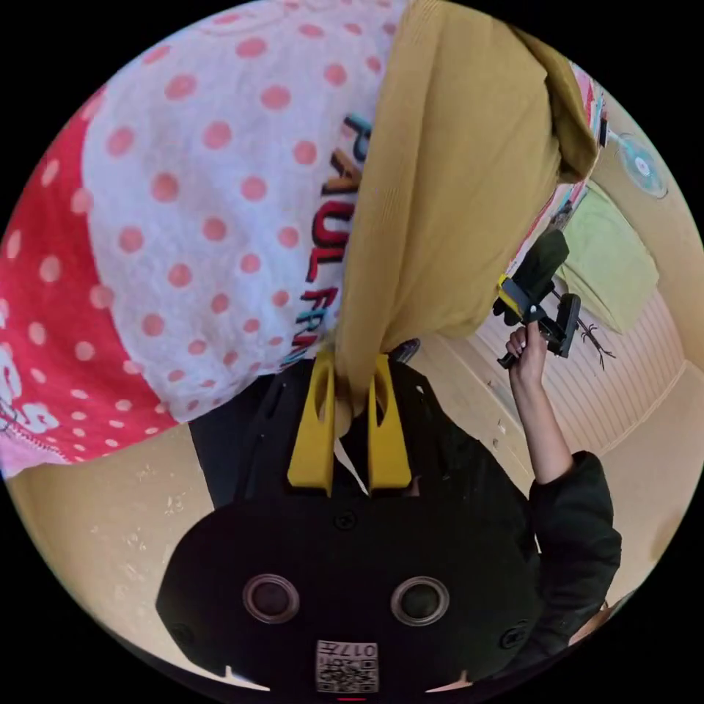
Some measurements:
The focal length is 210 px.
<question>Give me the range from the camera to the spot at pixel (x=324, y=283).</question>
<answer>Looks like 97 mm.</answer>
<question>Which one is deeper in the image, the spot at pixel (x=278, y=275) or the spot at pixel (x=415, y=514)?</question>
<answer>The spot at pixel (x=278, y=275) is farther.</answer>
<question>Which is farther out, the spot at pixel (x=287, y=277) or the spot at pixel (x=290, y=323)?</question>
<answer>the spot at pixel (x=290, y=323)</answer>
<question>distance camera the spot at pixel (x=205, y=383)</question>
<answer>Looks like 93 mm.</answer>
